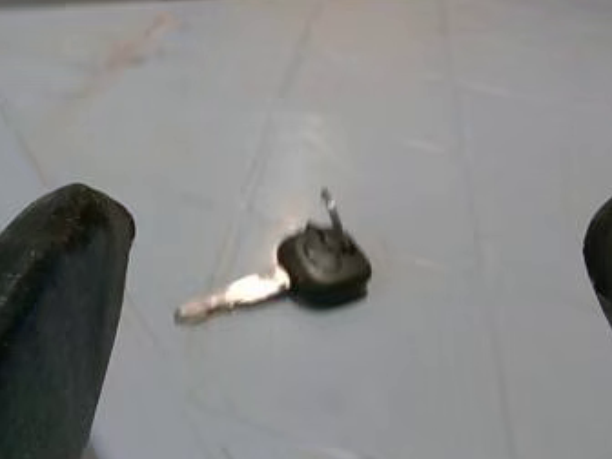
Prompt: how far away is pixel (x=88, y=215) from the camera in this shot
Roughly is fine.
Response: 9 centimeters.

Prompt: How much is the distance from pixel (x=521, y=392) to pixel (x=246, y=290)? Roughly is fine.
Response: 11 centimeters.

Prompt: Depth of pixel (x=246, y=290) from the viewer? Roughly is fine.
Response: 30 centimeters.

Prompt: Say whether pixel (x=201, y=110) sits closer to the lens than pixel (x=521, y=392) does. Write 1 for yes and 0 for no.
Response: 0

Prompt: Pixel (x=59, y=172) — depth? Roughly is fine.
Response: 36 centimeters.

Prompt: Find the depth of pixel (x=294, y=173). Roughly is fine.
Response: 39 centimeters.

